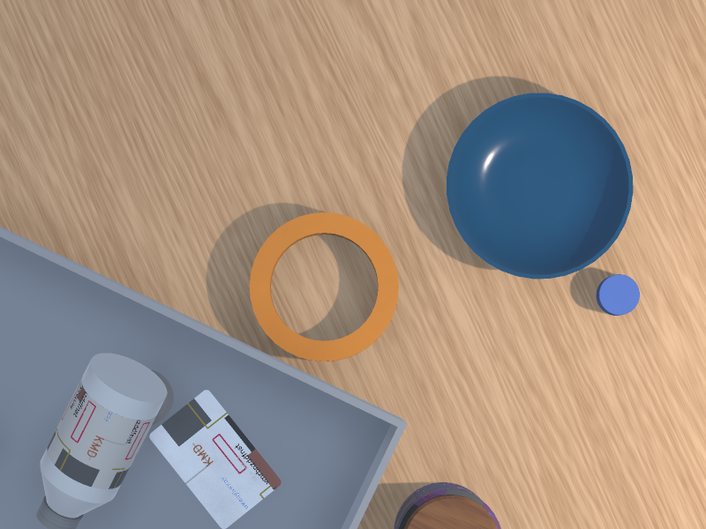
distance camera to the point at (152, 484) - 1.90m
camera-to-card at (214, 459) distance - 1.90m
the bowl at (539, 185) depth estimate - 1.91m
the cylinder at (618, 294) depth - 1.89m
